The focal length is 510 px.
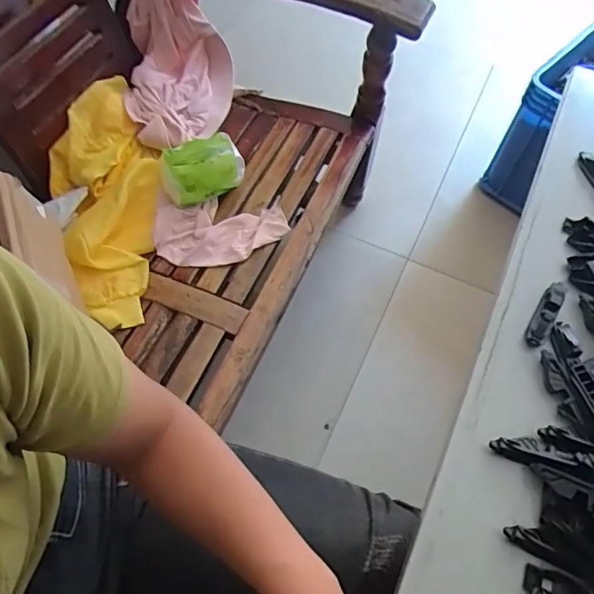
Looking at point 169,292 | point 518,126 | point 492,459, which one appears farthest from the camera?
point 518,126

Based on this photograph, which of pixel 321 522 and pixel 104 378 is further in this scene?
pixel 321 522

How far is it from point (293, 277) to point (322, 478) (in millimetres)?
376

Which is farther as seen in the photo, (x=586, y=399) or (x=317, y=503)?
(x=317, y=503)

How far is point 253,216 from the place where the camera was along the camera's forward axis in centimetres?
90.1

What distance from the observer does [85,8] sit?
98.1 cm

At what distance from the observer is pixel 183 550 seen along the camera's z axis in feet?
1.677

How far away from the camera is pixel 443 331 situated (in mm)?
1113

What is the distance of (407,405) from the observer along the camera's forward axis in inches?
40.26

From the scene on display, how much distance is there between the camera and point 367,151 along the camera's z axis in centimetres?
108.0

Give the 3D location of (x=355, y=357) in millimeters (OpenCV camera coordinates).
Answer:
(130, 134, 1125)

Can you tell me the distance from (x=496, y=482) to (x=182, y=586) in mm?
324

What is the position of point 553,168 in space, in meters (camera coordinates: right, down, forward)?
(0.310, -0.156, 0.618)

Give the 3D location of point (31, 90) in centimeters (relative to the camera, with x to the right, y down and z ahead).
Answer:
(-44.2, -34.3, 85.0)

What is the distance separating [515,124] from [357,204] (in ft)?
1.354

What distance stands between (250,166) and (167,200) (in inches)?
7.12

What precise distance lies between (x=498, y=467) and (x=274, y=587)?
213mm

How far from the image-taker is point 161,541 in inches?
20.12

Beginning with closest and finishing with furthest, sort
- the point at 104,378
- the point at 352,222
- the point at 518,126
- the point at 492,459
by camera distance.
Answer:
the point at 104,378 → the point at 492,459 → the point at 518,126 → the point at 352,222

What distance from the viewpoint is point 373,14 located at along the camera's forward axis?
2.857 feet

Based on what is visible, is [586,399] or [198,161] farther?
[198,161]

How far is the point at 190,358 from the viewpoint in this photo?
748mm

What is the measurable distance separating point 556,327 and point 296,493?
31.1 centimetres
